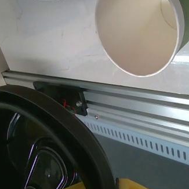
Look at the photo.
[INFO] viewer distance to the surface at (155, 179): 46.3 cm
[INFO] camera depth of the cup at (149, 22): 27.4 cm
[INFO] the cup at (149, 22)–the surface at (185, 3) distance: 9.0 cm
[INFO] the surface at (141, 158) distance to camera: 46.2 cm
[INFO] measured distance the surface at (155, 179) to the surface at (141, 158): 5.7 cm
